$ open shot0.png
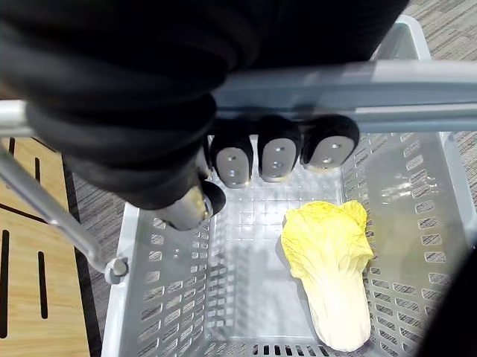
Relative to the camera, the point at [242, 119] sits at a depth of 8 centimeters.
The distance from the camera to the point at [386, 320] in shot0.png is 21 centimeters.
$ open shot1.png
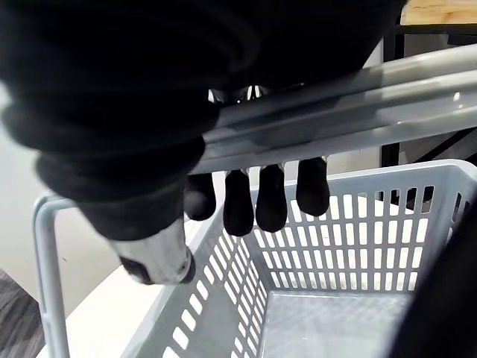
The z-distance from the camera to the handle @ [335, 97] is 8 centimeters.
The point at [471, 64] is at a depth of 7 centimeters.
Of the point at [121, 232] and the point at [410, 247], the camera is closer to the point at [121, 232].
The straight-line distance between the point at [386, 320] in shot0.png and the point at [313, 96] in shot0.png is 24 centimeters.
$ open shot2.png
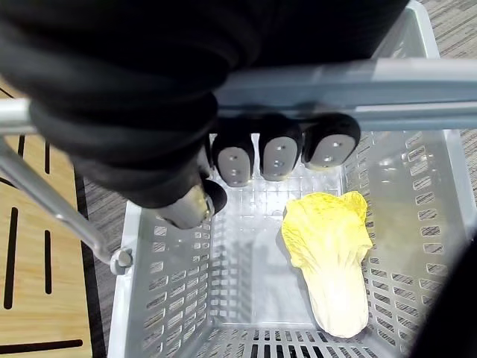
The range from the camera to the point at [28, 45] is 4 centimeters.
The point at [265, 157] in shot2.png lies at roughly 9 centimeters from the camera.
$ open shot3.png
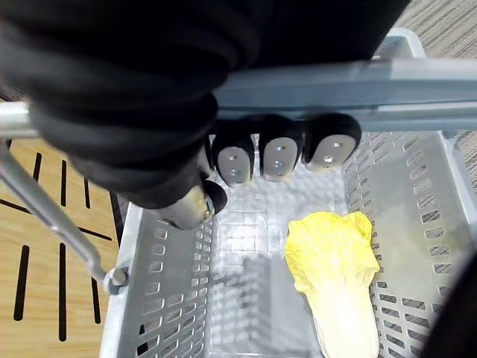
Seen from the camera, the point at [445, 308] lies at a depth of 13 centimeters.
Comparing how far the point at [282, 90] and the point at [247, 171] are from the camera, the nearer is the point at [282, 90].
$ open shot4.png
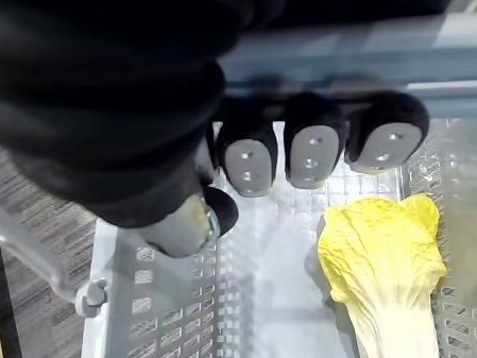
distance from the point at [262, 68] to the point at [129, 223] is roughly 5 centimeters
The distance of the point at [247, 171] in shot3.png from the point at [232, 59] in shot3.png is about 5 centimeters.
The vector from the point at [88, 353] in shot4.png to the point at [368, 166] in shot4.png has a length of 15 centimeters.
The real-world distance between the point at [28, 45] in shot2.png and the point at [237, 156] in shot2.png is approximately 6 centimeters.
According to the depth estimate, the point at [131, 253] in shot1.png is 8 centimeters from the camera.
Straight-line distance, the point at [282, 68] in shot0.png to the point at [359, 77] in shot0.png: 2 centimeters.
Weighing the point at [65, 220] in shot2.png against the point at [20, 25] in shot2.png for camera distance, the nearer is the point at [20, 25] in shot2.png.
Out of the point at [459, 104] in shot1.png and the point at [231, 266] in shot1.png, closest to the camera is the point at [459, 104] in shot1.png.
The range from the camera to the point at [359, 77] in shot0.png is 7 centimeters.
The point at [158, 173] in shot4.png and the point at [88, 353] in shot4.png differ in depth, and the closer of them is the point at [158, 173] in shot4.png.
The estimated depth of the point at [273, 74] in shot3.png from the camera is 7 centimeters.
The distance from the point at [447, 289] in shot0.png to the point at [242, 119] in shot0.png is 16 centimeters.
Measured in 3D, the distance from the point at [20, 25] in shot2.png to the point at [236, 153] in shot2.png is 6 centimeters.
